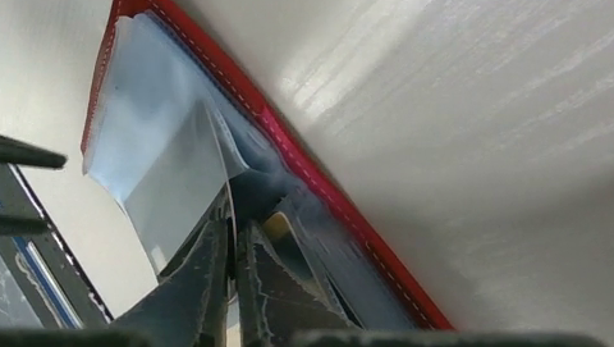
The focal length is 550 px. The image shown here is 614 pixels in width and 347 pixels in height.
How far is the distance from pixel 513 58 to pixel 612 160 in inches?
0.94

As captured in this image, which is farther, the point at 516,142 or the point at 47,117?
the point at 47,117

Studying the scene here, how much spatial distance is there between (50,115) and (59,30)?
0.05 meters

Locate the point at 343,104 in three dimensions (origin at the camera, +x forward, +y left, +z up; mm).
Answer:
(132, -8, 16)

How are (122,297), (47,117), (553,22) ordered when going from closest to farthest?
(553,22) < (47,117) < (122,297)

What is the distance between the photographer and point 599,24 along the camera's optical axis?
9.4 centimetres

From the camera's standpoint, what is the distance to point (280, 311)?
85mm

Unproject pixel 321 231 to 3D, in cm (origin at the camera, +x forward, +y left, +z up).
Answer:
(14.1, -0.3, -1.4)

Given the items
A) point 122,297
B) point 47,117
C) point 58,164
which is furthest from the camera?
point 122,297

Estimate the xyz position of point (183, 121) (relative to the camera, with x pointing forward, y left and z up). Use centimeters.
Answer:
(16.2, 3.7, 1.6)

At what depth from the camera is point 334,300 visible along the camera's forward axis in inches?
5.24

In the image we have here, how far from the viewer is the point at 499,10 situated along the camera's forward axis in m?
0.10

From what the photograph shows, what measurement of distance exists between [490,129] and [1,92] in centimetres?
25.0

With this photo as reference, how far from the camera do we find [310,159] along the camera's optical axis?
14.5cm

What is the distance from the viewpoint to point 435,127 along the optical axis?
0.12 meters

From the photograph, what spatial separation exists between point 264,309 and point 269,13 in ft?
0.26

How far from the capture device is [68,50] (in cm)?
20.6

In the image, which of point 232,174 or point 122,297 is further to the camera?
point 122,297

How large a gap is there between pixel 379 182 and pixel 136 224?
0.356 feet

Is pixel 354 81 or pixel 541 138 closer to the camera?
pixel 541 138

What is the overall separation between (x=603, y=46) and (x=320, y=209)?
2.83 inches

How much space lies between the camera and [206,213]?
164 mm

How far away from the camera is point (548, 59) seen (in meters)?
0.10
